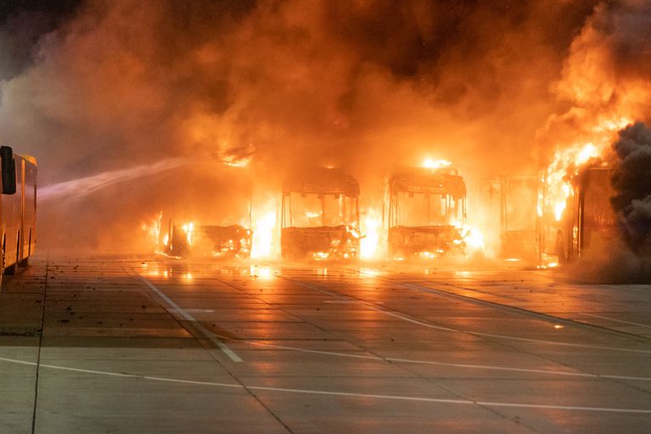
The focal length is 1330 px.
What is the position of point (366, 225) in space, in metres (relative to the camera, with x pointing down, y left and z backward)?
(0.30, -1.49, -49.02)

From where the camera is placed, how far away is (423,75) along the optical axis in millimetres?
48855

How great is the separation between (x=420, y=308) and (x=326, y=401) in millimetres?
11897

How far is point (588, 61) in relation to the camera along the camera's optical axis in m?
40.0

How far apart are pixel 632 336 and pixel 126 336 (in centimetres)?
704

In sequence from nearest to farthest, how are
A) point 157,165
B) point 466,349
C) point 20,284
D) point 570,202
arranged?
point 466,349
point 20,284
point 570,202
point 157,165

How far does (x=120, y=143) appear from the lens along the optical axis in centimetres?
5919

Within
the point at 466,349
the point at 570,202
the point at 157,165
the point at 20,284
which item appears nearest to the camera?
the point at 466,349

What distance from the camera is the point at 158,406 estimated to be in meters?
11.5

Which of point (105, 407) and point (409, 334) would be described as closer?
point (105, 407)

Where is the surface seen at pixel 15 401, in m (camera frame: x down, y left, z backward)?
(1.60, 2.68, -11.53)

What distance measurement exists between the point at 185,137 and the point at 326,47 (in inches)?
354

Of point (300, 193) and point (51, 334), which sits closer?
point (51, 334)

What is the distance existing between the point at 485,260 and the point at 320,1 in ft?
38.6

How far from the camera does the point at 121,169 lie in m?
58.6

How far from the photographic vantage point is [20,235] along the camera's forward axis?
108ft

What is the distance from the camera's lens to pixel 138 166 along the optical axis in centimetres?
5774

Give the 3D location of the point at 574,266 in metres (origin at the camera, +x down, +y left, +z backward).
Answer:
(1.29, -6.46, -34.68)

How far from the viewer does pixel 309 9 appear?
163 feet

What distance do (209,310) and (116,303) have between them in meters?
2.35

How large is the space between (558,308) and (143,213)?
35.5m

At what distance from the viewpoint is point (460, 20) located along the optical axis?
47.2 meters

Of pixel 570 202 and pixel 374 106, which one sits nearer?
pixel 570 202
